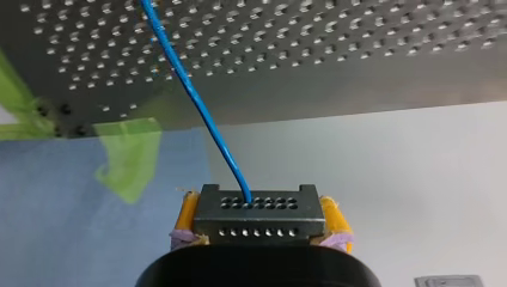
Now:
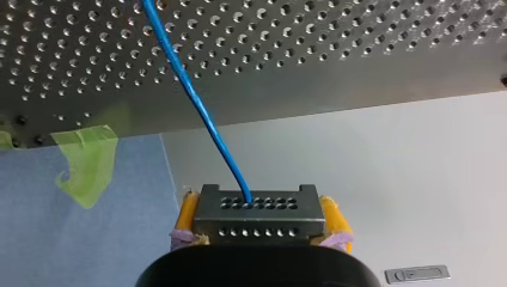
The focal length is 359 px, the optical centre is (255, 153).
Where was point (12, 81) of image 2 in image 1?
[60, 70]
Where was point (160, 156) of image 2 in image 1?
[194, 151]
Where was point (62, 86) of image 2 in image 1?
[111, 76]
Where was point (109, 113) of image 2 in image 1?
[155, 105]
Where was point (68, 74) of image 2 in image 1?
[119, 63]
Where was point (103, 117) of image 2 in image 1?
[148, 110]
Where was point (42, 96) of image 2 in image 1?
[90, 85]
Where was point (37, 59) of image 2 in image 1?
[88, 47]
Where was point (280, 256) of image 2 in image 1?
on the gripper
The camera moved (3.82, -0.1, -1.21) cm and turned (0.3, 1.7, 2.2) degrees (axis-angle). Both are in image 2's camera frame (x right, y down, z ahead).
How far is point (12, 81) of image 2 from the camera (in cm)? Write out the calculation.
In image 1: (60, 70)
Lens distortion: small
Corrected for the turn = (60, 70) rotated by (-0.3, -1.7, -2.2) degrees = (43, 78)
Disparity in x = 43 − 12 = 31 px
Pixels from centre = 43 − 255 = -212 px
Depth = (focal length × move right − pixels from centre × move ahead) ÷ disparity = (359 × 3.82 − (-212) × (-1.21)) ÷ 31 = (1371.38 − 256.52) ÷ 31 = 1114.86 ÷ 31 = 36.0 cm
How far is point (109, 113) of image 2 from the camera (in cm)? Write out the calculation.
In image 1: (155, 105)
Lens distortion: small
Corrected for the turn = (155, 105) rotated by (-0.3, -1.7, -2.2) degrees = (142, 111)
Disparity in x = 142 − 109 = 33 px
Pixels from centre = 142 − 255 = -113 px
Depth = (focal length × move right − pixels from centre × move ahead) ÷ disparity = (359 × 3.82 − (-113) × (-1.21)) ÷ 33 = (1371.38 − 136.73) ÷ 33 = 1234.65 ÷ 33 = 37.4 cm
